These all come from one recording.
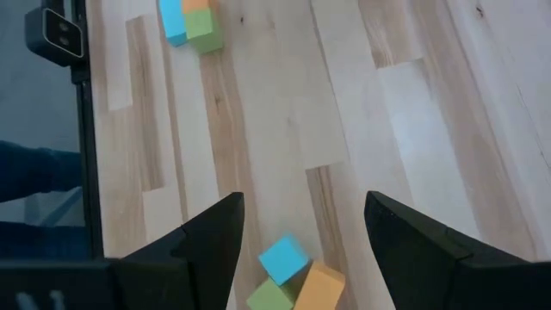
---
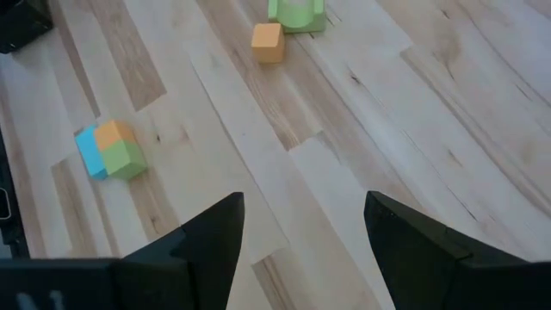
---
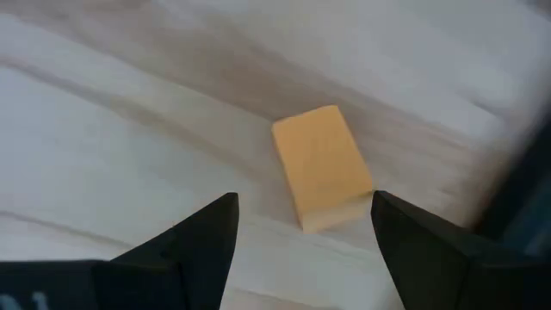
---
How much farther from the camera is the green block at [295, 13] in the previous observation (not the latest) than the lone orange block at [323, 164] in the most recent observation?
20.0 cm
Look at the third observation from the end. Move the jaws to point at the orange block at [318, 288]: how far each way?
right 2.1 cm, down 12.2 cm
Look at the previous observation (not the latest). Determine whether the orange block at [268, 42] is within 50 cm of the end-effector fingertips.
yes
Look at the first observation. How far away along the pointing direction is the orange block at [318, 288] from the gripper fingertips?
approx. 7.5 cm
